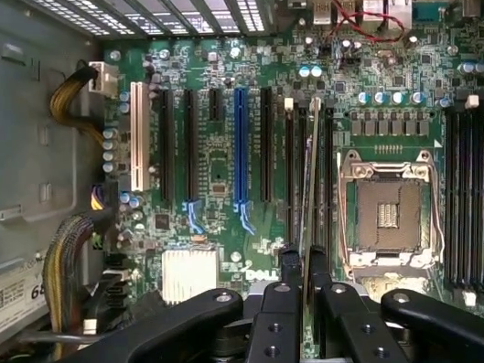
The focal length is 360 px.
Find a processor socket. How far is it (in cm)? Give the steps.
Position in the image: (388, 214)
Edges: (391, 162), (391, 266)
Size in the image = 266 - 162 = 104 px
Physical size ≈ 8.2 cm
Depth = focal length × physical size / size in the image = 360 × 8.2 / 104 = 28.4 cm
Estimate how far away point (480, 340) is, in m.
0.082
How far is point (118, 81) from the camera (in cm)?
29.6
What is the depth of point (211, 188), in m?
0.294
